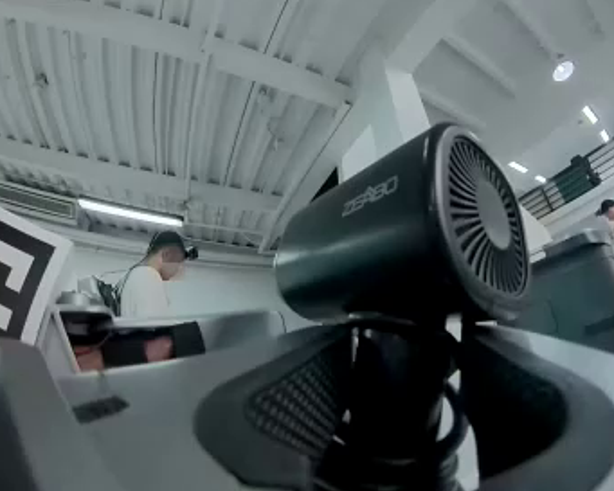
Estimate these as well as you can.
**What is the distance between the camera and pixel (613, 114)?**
around 261.9 cm

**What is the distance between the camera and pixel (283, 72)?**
around 160.9 cm

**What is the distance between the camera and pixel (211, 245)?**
around 423.5 cm

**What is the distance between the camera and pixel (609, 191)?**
around 298.6 cm

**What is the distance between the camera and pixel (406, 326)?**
around 9.6 cm

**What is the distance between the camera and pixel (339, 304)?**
around 11.1 cm

